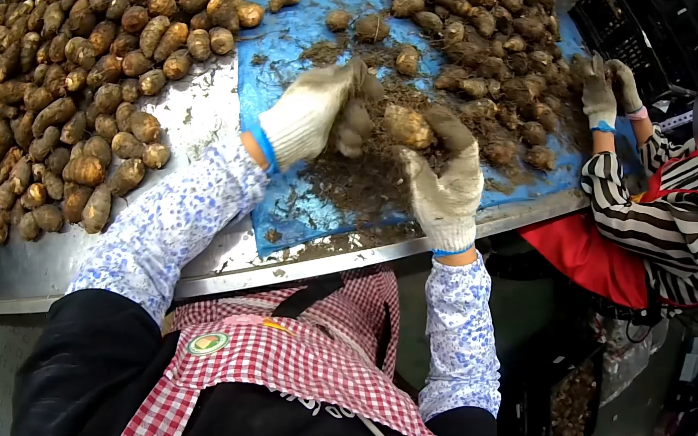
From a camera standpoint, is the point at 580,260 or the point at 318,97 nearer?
the point at 318,97

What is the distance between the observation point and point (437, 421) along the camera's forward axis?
0.281 meters

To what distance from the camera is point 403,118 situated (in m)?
0.264

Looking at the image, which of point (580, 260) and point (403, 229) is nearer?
point (403, 229)

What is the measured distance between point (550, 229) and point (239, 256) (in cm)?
64.6

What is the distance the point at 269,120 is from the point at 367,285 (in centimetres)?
41.5

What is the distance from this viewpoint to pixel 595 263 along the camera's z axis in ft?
1.812

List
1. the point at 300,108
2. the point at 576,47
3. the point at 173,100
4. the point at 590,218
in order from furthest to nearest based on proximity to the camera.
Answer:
the point at 576,47 → the point at 590,218 → the point at 173,100 → the point at 300,108

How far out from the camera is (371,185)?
0.395 meters

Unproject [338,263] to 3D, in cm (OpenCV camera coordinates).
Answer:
(-1.3, 5.4, 37.0)

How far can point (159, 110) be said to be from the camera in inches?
14.65

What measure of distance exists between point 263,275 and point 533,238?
0.599 m

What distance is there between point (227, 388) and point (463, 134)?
0.267 m

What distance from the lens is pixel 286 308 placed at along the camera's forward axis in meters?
0.402

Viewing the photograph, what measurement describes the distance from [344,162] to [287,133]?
5.32 inches

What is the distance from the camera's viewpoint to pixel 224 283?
340mm

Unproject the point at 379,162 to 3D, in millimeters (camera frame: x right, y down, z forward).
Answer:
(40, -72, 398)

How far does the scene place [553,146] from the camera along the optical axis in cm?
51.2

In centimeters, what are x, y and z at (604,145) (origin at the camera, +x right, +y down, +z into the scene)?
(50.8, -14.2, 44.4)

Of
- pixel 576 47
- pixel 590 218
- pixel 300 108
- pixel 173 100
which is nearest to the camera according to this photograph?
pixel 300 108

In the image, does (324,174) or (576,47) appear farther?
(576,47)

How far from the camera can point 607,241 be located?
0.527 metres

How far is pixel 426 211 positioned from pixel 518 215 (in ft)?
0.821
